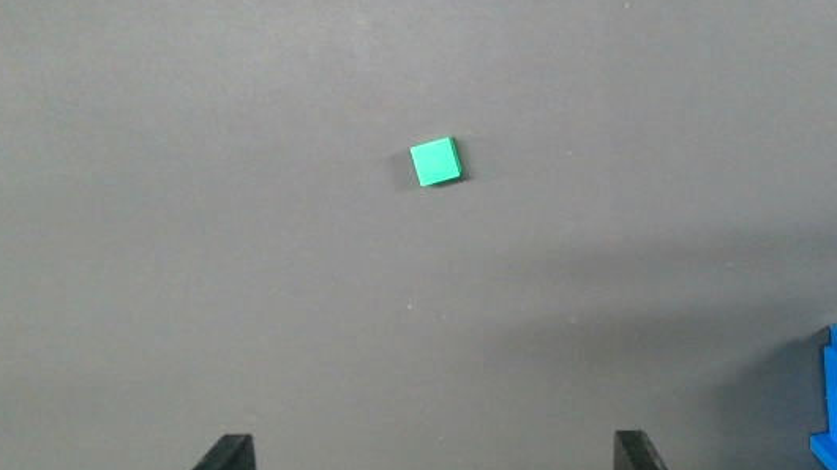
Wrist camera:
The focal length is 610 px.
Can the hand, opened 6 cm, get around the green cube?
Yep
